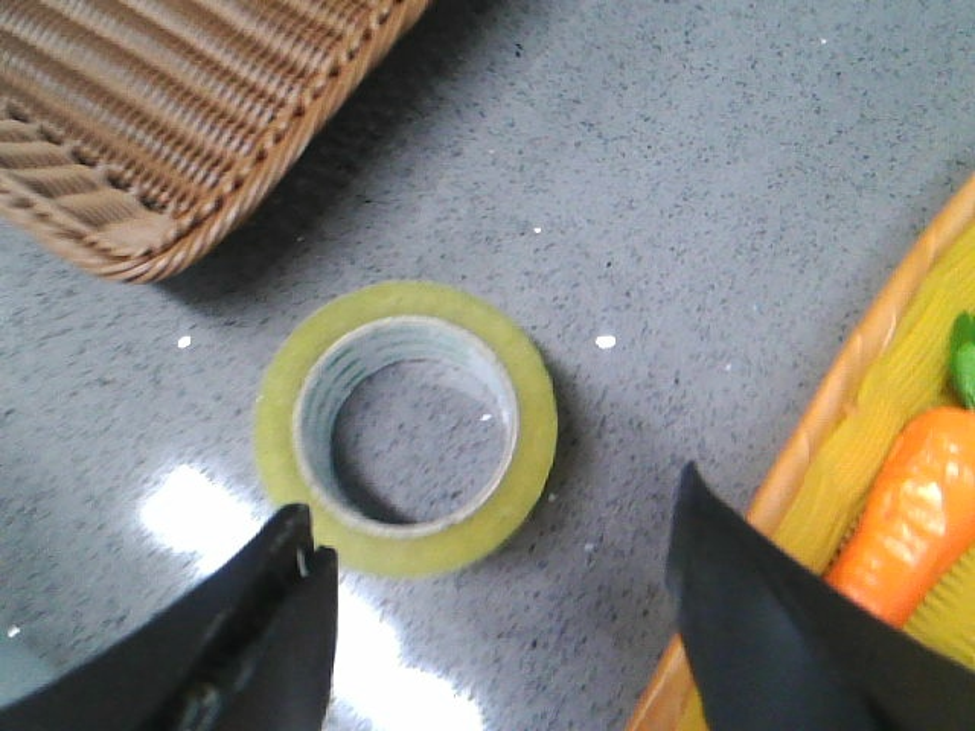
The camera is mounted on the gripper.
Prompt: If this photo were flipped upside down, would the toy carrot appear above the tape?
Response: Yes.

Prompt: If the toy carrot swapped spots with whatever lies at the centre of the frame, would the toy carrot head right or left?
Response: Left.

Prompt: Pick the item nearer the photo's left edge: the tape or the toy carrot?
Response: The tape.

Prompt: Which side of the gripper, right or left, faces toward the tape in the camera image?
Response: Left.

